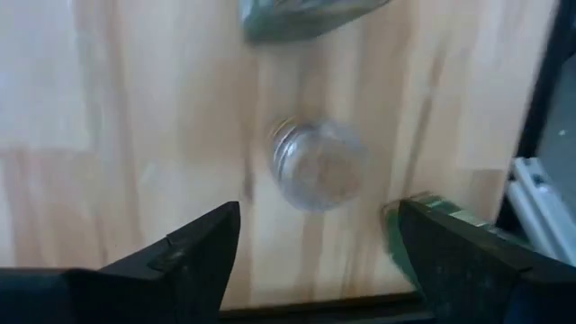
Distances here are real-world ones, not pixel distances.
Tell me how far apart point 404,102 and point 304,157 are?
0.076 m

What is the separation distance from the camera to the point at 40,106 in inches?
5.82

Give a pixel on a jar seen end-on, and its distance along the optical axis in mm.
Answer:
[320, 164], 182 mm

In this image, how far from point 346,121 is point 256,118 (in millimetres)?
57

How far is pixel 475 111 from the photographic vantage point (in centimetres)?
20.2

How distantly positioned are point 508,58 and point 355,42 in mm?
111

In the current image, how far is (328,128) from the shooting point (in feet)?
0.601

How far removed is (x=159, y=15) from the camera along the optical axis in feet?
0.483

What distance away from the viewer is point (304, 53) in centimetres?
16.7

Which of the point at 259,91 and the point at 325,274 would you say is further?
the point at 325,274

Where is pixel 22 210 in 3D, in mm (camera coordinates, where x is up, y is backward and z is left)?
(-26, -160, 148)

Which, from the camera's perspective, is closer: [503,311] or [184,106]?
[503,311]

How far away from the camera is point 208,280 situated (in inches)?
3.06

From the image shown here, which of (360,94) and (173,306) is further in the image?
(360,94)

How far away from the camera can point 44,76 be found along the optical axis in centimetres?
14.4

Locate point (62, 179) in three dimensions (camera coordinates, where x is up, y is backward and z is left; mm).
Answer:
(-8, -160, 126)

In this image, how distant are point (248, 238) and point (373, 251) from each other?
95 mm

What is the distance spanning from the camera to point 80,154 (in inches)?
6.22
